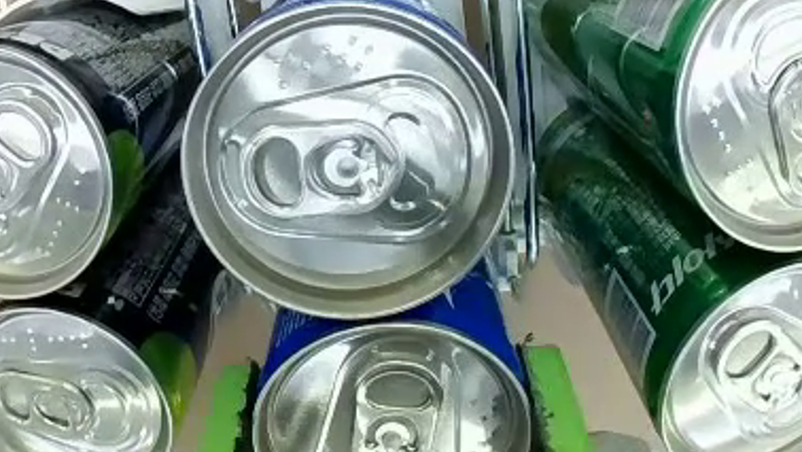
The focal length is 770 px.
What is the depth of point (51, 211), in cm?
14.1
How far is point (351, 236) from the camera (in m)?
0.12
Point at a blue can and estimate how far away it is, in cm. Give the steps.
Position in the image: (391, 423)
Edge pixels: (256, 445), (523, 387)
Size in the image = √((523 − 256)² + (445 − 387)²) = 273 px
Actual size ≈ 4.7 cm
Distance from the camera = focal length × actual size / size in the image = 770 × 4.7 / 273 = 13.3 cm
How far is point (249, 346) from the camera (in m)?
0.29
